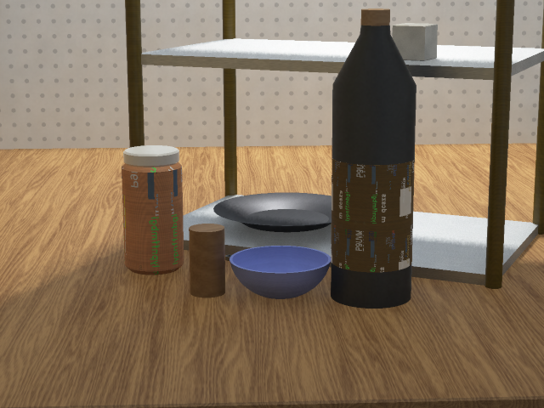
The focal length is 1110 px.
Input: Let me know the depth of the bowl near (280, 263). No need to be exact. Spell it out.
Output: one hundred twenty-seven centimetres
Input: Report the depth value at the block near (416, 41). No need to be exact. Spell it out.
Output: one hundred twenty-eight centimetres
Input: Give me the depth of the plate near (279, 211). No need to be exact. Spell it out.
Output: one hundred fifty-four centimetres
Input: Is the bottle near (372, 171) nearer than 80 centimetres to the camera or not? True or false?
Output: false
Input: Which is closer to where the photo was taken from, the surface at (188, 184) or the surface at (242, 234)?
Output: the surface at (242, 234)
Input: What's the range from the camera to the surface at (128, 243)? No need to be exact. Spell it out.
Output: one hundred thirty centimetres
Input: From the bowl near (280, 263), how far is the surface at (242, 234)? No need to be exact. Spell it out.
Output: seventeen centimetres
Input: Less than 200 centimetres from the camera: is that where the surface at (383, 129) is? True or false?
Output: true
